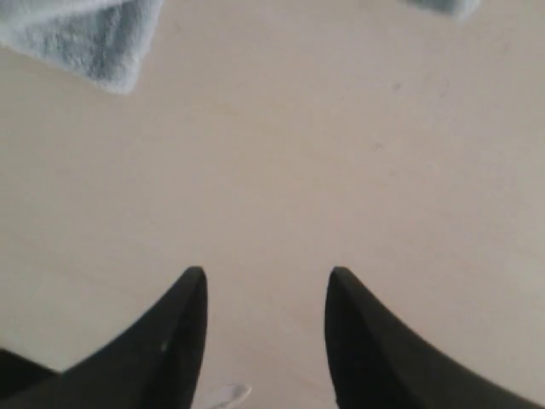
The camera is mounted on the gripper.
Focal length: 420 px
Looking at the image, does the towel at (97, 40) sit to the right of the end effector?
Answer:
No.
how much up/down does the arm need to go, in the gripper's own frame, to face the towel at (97, 40) straight on
No need to be exact. Answer in a sentence.
Answer:
That's 3 inches up, gripper frame.
What's the remaining forward stroke to the towel at (97, 40)? No need to be exact. Tell me briefly.
Answer:
Estimated 5 inches.
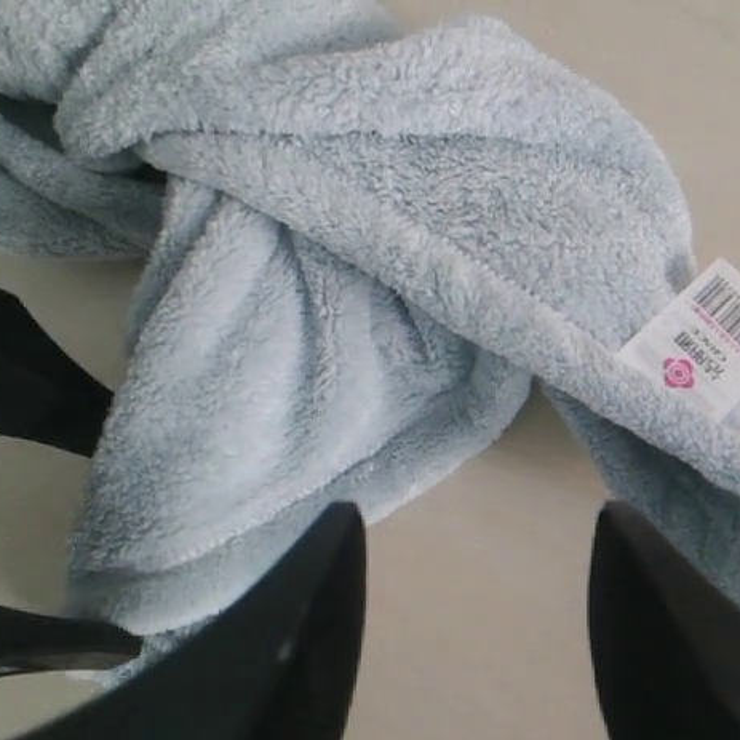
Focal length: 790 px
Looking at the image, does the tag at (720, 336) sit to the right of the end effector?
Answer:
Yes.
What's the remaining forward stroke to the towel at (393, 227)? No need to be exact. Tell me briefly.
Answer:
Estimated 4 inches.
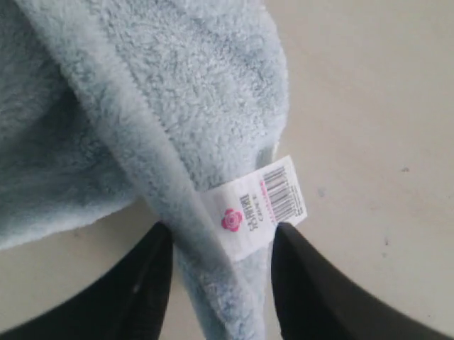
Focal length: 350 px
Looking at the image, does the towel at (152, 99) sit to the right of the end effector?
Answer:
No.
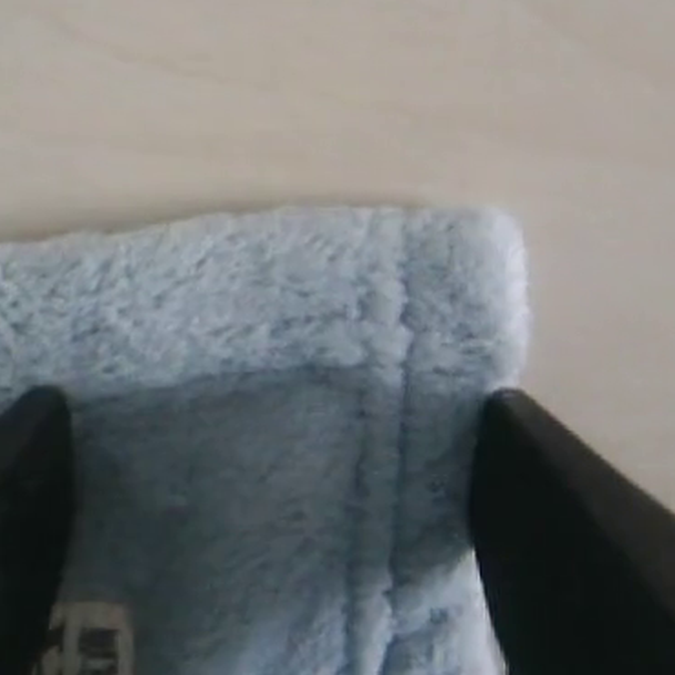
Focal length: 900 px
Looking at the image, does the tag at (86, 657) sit to the right of the end effector?
Answer:
No.
